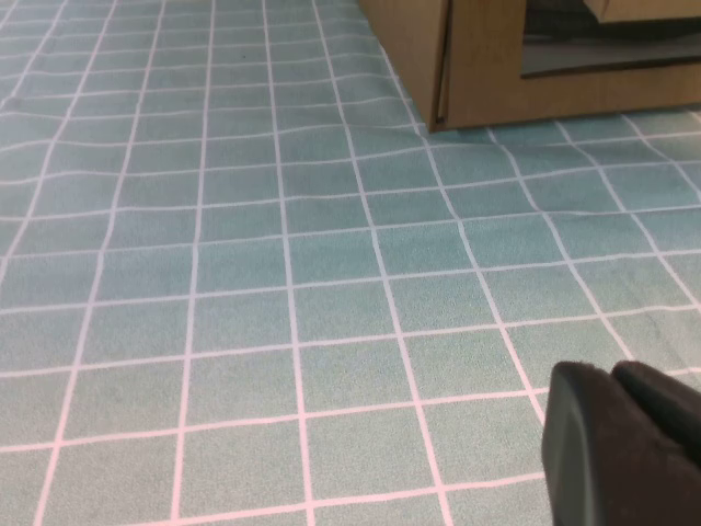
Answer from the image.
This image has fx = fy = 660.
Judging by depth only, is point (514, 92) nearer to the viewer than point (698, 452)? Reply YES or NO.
NO

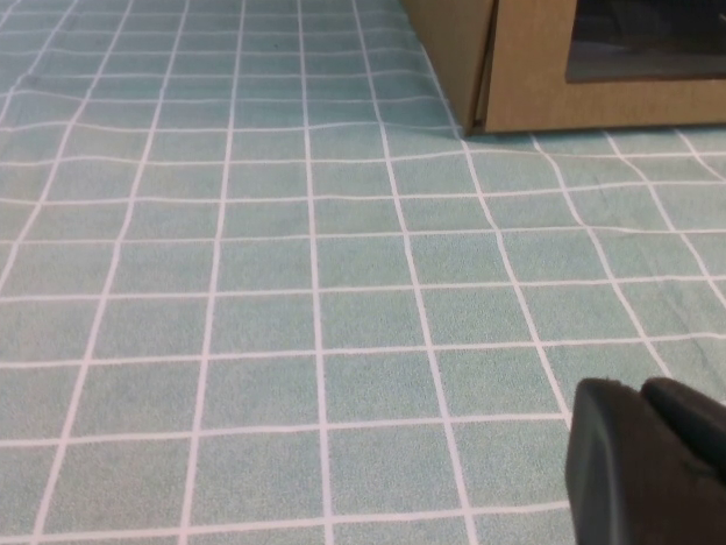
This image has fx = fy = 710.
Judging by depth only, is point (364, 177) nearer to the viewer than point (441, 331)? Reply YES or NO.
NO

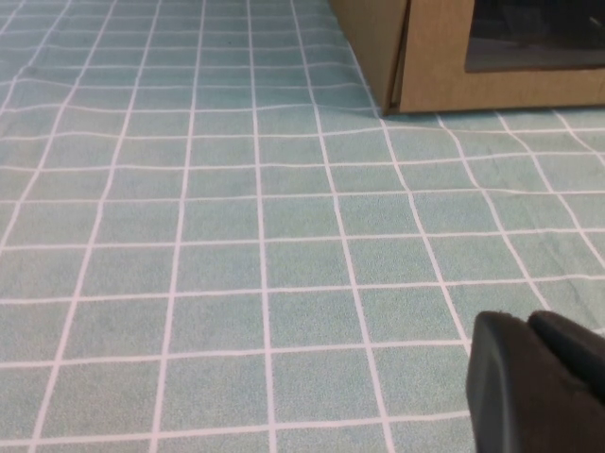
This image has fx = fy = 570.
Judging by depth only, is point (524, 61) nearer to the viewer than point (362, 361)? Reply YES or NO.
NO

